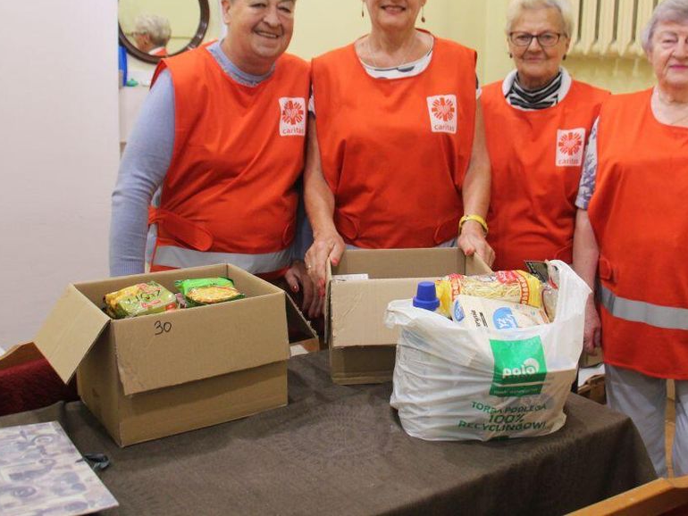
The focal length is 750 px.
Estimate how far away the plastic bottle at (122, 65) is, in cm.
287.7
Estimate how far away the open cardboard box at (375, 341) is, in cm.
131.6
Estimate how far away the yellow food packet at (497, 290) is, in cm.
123.7
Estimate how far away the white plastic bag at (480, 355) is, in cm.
111.6
